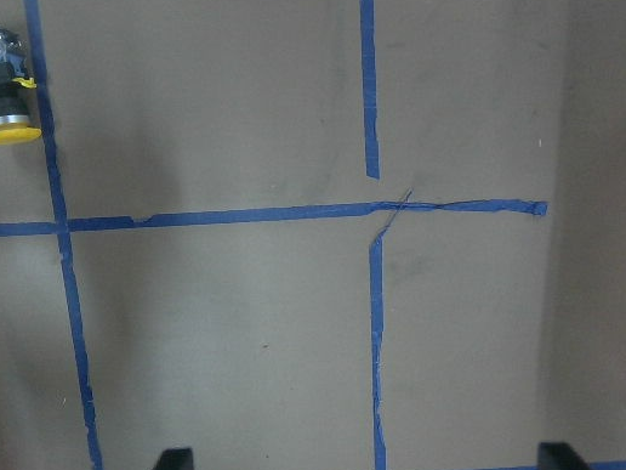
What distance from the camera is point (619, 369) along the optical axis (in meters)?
0.464

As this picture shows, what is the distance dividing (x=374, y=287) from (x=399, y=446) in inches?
5.65

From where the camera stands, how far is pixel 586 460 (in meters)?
0.479

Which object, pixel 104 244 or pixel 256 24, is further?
pixel 104 244

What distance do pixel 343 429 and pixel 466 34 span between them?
1.076 ft

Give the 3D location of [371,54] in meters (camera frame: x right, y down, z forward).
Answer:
(0.043, -0.133, 0.418)

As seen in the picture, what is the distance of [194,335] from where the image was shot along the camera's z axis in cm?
45.7

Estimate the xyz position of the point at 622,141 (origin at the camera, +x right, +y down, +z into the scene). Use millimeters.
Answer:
(237, -71, 430)

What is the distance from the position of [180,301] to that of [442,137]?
24.2 cm

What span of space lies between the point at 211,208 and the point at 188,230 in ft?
0.083

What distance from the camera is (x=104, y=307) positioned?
1.484 ft

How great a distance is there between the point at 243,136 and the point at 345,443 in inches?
10.58

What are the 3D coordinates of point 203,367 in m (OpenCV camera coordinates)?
(-0.090, 0.109, 0.462)

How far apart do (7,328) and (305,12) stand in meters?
0.340

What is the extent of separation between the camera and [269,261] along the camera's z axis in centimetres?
44.6

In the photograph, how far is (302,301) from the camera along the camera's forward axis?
45.2 centimetres

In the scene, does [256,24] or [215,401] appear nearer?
[256,24]

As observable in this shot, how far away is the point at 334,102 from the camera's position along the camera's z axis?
16.70 inches

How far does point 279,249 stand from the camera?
0.444 meters

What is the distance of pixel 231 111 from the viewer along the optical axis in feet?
1.394
